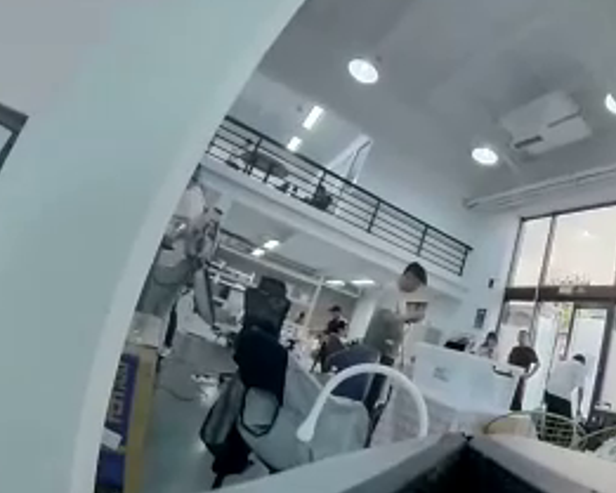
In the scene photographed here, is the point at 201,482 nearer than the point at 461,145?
Yes

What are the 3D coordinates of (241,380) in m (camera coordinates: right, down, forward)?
(-0.244, 0.453, 1.248)

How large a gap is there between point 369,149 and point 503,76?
3.241m

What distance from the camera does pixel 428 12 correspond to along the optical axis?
457.1 cm

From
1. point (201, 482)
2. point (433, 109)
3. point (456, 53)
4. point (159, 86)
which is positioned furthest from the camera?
point (433, 109)

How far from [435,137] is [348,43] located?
8.699 feet

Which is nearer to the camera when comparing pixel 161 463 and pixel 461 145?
pixel 161 463

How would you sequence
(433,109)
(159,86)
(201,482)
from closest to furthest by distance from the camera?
(159,86)
(201,482)
(433,109)

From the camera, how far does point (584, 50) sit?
1.146 meters

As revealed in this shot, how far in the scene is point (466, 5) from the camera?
4.103 m

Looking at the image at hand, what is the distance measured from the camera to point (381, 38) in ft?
18.029

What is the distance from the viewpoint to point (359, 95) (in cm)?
682.5

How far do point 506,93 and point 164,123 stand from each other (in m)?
6.135

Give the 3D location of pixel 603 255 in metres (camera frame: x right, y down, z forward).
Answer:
(4.860, 0.124, 4.548)

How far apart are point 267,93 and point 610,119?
6.232 metres

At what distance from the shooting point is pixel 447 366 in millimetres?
1882

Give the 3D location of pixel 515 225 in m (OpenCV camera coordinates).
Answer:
(4.337, -0.508, 6.665)

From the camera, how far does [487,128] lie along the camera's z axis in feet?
19.817

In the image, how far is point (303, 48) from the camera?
639.7 cm

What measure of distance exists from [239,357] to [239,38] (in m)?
1.085

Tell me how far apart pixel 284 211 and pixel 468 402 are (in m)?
5.489

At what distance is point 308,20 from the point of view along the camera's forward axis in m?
5.828
